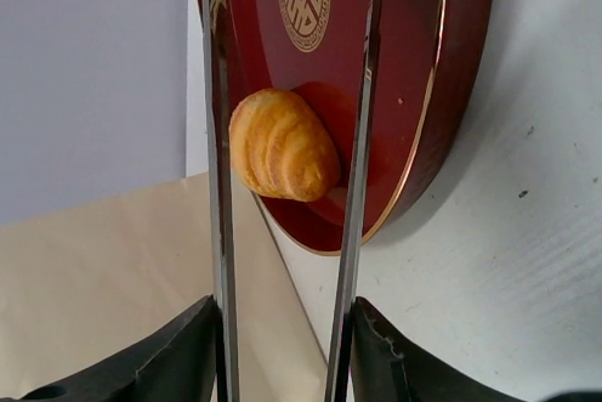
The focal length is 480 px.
Q: Identify the one nearer the gripper fingertips: the dark red plate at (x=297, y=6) or the croissant.
A: The croissant.
